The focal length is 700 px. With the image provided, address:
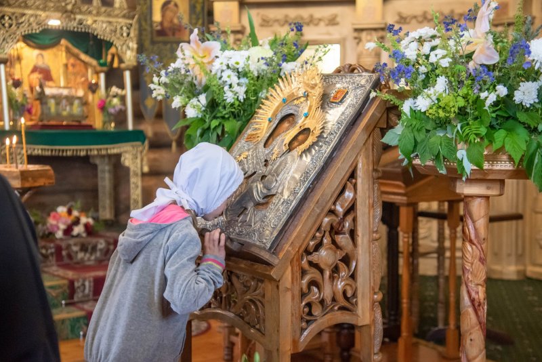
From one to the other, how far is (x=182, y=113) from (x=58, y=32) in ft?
5.10

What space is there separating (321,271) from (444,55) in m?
0.82

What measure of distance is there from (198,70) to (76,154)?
4.06 meters

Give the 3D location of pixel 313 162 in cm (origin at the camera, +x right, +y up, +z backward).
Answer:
(15, 6, -241)

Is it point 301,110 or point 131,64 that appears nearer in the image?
point 301,110

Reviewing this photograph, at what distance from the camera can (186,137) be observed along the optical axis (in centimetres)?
329

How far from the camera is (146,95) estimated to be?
7.75m

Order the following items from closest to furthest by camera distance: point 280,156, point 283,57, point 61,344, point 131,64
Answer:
point 280,156 → point 283,57 → point 61,344 → point 131,64

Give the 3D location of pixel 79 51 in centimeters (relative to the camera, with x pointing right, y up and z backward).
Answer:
(-195, 132, -718)

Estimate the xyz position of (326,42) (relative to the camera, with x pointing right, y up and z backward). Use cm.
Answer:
(56, 140, -712)

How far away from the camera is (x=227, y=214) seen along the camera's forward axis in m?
2.56

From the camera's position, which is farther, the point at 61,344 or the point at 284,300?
the point at 61,344

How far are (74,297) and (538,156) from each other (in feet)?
12.2

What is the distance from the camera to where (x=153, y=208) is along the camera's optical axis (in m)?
2.15

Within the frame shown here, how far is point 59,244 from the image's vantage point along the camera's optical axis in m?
5.56

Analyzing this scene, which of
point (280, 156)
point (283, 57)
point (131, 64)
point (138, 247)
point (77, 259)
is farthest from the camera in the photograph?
point (131, 64)

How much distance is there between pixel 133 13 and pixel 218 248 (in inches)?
208

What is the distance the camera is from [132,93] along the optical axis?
776 cm

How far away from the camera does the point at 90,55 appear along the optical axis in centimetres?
720

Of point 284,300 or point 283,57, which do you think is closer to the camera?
point 284,300

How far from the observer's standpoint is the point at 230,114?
10.1 ft

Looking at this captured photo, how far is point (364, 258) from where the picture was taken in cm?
247

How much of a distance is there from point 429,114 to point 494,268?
4838 millimetres
